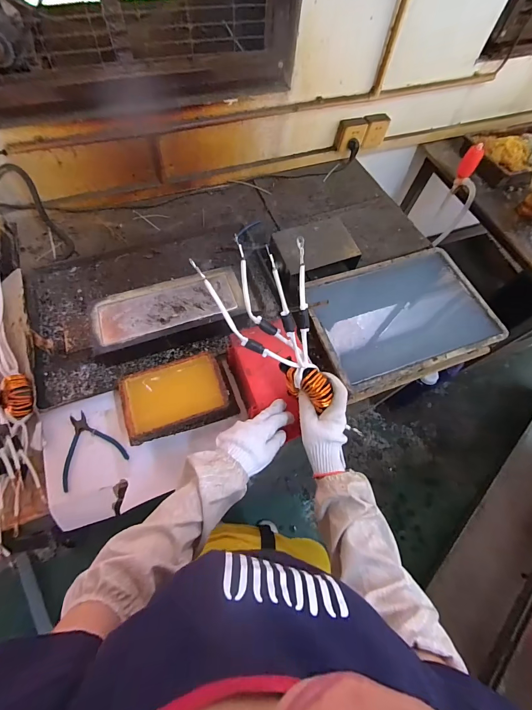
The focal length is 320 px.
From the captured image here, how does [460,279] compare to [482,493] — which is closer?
[460,279]

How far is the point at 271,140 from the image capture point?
0.967 meters

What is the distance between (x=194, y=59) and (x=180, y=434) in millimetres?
889

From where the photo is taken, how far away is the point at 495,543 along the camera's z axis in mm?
1177

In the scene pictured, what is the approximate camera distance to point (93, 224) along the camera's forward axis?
0.892 metres

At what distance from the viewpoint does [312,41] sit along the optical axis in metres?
0.758

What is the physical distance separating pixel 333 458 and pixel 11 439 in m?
0.612

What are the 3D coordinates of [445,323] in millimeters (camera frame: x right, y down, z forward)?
(436, -83, 790)

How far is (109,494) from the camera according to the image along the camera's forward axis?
630mm

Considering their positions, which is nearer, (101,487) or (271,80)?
(101,487)

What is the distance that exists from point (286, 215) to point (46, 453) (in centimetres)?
90.2

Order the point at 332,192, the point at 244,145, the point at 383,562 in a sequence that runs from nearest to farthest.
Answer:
the point at 383,562 → the point at 244,145 → the point at 332,192

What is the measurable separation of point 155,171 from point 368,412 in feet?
4.303

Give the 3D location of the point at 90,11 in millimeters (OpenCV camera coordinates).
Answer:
(-362, -709, 585)

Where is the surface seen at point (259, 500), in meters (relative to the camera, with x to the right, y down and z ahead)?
(-0.033, 0.578, 1.332)

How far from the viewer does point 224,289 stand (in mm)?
734

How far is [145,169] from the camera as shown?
2.993 feet

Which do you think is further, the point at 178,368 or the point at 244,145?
the point at 244,145

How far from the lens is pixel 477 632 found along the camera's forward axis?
3.040 ft

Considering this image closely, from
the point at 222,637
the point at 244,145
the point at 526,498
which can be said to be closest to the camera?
the point at 222,637

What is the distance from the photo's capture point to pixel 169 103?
76.8cm

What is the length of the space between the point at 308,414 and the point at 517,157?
1.247m

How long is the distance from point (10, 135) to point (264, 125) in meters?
0.668
